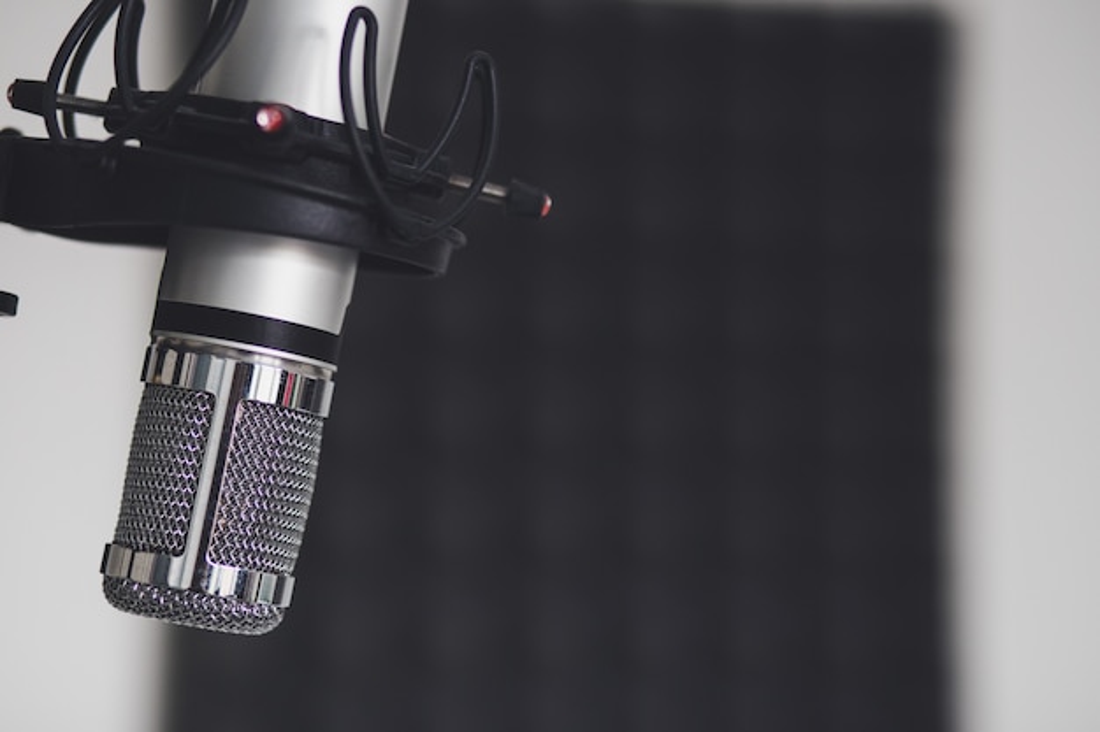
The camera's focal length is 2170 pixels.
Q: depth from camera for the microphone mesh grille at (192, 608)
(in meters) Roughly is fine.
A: Approx. 0.58m.
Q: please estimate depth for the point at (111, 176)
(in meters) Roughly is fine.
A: Approx. 0.58m.
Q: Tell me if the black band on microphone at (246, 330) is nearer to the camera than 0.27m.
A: No.
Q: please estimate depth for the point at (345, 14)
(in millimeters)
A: Approx. 586mm.
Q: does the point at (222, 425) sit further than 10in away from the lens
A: Yes.
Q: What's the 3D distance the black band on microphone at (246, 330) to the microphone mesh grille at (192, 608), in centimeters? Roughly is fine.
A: Approx. 8cm.
